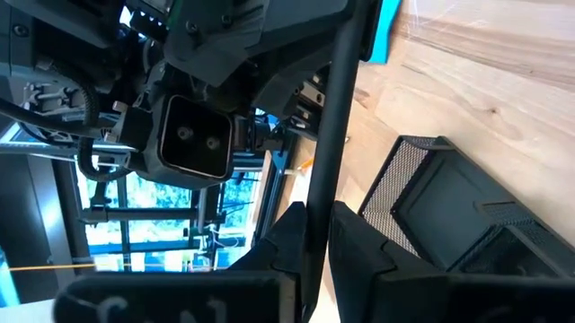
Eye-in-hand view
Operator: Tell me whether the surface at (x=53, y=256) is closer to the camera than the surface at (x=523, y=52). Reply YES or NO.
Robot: NO.
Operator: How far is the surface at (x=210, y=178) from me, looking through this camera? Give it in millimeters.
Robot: Approx. 171 mm.
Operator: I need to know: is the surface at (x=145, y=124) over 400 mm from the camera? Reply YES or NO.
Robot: NO.
